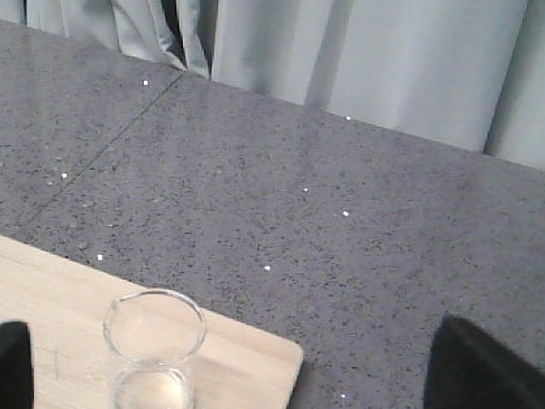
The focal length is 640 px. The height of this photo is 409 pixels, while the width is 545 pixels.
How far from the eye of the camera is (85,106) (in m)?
0.603

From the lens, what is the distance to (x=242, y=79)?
684 mm

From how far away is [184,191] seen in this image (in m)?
0.522

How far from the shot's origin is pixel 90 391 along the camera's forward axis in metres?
0.338

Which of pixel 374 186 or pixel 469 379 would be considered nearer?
pixel 469 379

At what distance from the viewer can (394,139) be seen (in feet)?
2.126

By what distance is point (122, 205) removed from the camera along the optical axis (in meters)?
0.493

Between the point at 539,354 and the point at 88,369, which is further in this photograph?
the point at 539,354

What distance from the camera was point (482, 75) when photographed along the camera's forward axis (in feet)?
1.988

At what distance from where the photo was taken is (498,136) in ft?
2.141

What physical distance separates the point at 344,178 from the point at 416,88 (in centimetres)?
13.0

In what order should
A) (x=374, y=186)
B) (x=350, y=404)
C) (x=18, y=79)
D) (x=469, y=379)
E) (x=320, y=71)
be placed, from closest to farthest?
(x=469, y=379) → (x=350, y=404) → (x=374, y=186) → (x=18, y=79) → (x=320, y=71)

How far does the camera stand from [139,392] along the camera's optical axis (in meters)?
0.340

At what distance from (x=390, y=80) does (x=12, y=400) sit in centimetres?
59.6

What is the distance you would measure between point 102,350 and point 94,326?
0.062 ft

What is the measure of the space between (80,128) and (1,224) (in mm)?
146

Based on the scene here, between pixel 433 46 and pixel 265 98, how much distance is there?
176mm

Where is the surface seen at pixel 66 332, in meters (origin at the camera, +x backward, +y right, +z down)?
(-0.365, -0.119, 0.073)

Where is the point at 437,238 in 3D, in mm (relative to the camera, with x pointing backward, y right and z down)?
(-526, 133, 27)

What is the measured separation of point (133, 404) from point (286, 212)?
0.228 metres

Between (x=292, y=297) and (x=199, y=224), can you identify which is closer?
(x=292, y=297)

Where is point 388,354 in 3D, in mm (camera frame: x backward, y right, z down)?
(-417, 74, 96)

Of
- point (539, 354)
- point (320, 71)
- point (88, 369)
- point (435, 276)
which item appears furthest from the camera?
point (320, 71)
